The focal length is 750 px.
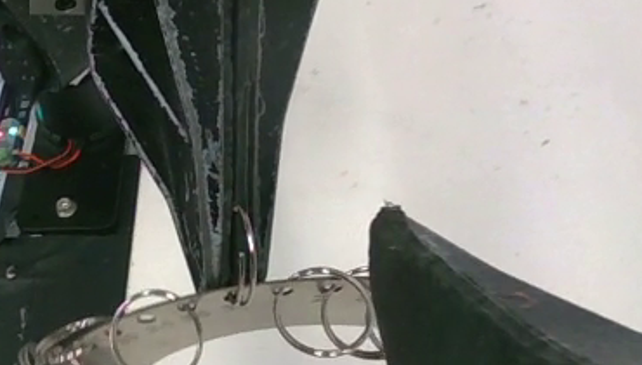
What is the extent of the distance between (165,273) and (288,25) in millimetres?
321

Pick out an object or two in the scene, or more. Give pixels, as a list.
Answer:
- ring (235, 324)

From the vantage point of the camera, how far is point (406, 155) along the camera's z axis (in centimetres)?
52.0

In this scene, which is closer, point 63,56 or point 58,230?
point 63,56

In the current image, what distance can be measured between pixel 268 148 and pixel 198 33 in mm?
33

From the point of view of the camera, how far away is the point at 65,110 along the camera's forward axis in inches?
19.53

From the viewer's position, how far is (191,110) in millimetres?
171

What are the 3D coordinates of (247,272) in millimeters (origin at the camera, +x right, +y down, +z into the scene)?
(-18, 21, 182)

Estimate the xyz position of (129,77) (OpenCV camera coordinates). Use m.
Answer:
(-0.049, -0.027, 0.185)

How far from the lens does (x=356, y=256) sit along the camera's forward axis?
0.476 metres

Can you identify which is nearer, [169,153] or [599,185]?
[169,153]

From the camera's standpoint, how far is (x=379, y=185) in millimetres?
507

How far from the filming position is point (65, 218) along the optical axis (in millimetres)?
483

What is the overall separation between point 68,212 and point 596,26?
1.331 feet

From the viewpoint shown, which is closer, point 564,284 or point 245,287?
point 245,287

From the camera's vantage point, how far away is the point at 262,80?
17.6cm

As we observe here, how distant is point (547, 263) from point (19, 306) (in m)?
0.321

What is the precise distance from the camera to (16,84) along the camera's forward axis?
1.463 ft
